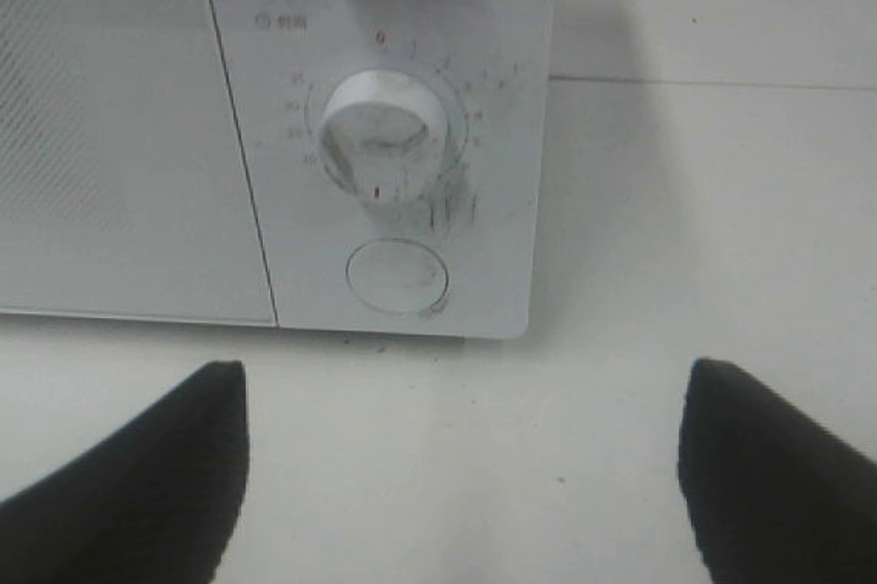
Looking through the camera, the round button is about 0.266m away.
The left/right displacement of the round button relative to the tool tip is 0.021m to the left.
